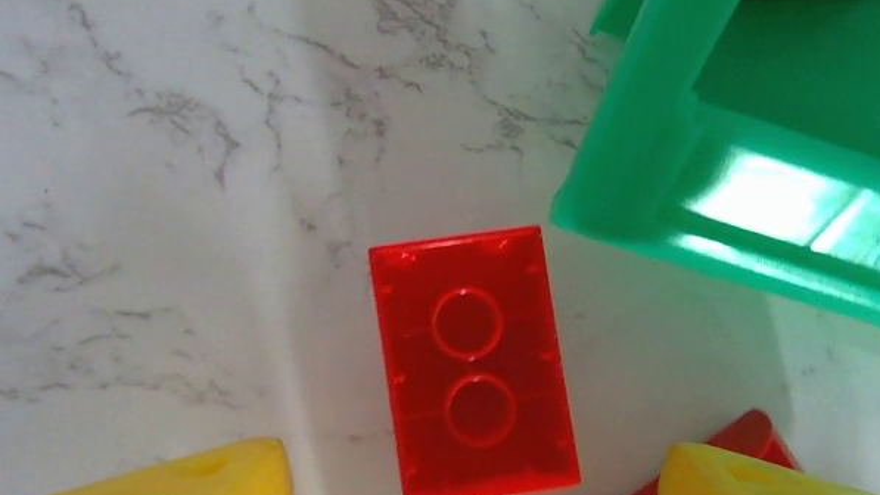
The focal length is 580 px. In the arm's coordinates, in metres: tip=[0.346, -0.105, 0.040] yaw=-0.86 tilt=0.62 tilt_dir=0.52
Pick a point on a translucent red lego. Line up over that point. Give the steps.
Translucent red lego: pixel (482, 426)
Spot straight below the gripper: (470, 462)
Gap right in the image: about 0.002 m
Gap up in the image: about 0.007 m
Image right, in the arm's axes = (cos(yaw), sin(yaw)) = (cos(-0.86), sin(-0.86)) = (0.652, -0.758)
Image up, in the arm's axes = (-sin(yaw), cos(yaw)) = (0.758, 0.652)
Move = gap right * image right + gap up * image up = 0.002 * (0.652, -0.758) + 0.007 * (0.758, 0.652) = (0.007, 0.003) m
New position = tip + move = (0.346, -0.105) + (0.007, 0.003) = (0.353, -0.102) m
Distance to move = sqrt(0.007^2 + 0.003^2) = 0.008 m
Already lined up (within 0.02 m)? 0.008 < 0.02, so yes
